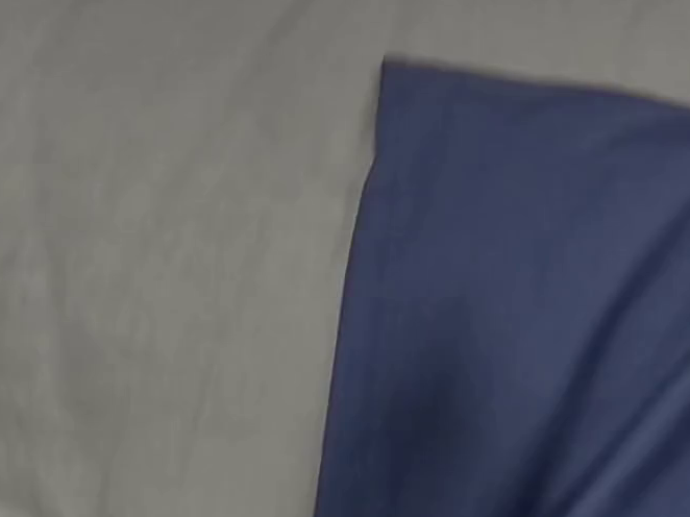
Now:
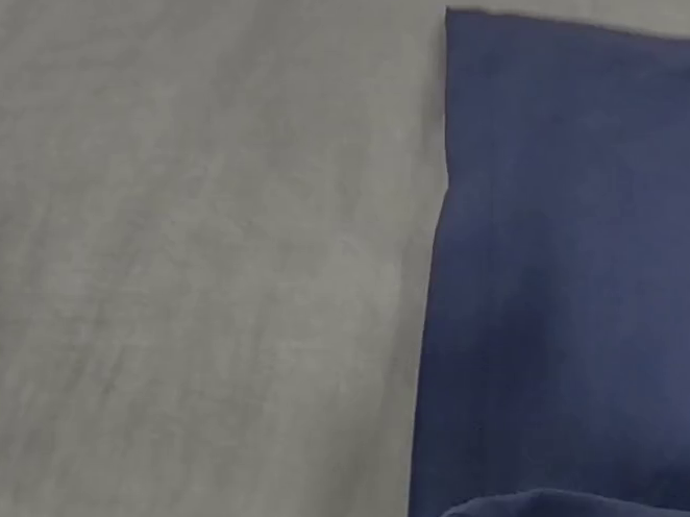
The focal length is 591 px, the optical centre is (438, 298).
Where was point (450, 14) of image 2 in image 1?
[386, 62]
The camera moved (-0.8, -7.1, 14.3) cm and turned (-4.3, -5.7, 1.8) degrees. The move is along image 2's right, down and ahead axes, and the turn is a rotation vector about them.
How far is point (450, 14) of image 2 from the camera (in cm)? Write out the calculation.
Match in image 1: (386, 62)
Lens distortion: too large to triangulate
Depth by eye ~ 29.3 cm
